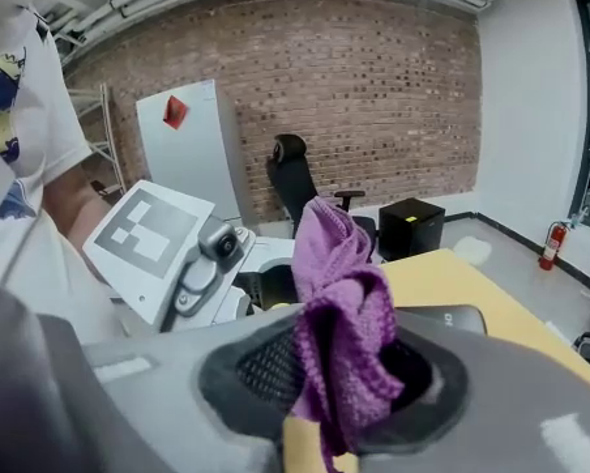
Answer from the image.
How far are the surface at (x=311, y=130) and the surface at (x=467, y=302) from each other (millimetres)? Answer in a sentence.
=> The Euclidean distance from the surface at (x=311, y=130) to the surface at (x=467, y=302) measures 1680mm.
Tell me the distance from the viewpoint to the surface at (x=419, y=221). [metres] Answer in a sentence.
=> Measured from the camera, the surface at (x=419, y=221) is 1.234m away.
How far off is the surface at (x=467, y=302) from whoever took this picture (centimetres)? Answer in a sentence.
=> The surface at (x=467, y=302) sits 37.7cm from the camera.
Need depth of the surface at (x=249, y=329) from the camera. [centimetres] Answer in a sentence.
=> Seen from the camera, the surface at (x=249, y=329) lies at a depth of 8.1cm.
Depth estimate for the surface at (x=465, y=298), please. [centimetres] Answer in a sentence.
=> From the viewpoint of this photo, the surface at (x=465, y=298) is 39.0cm away.
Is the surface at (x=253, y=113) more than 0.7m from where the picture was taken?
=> yes
